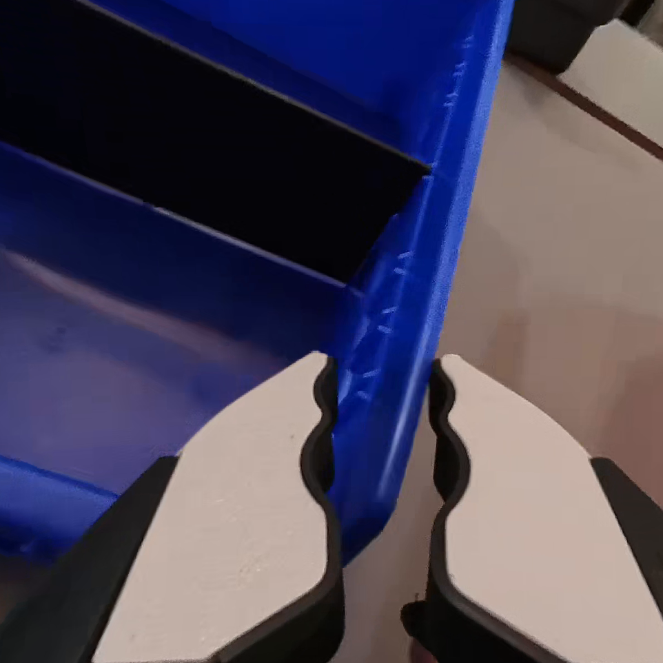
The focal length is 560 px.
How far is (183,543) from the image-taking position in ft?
0.254

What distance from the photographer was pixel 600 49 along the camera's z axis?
0.479 m

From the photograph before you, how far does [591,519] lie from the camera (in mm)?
75

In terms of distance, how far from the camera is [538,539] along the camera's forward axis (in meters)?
0.073

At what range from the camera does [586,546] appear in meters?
0.071

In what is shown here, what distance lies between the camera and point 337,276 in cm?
25.6
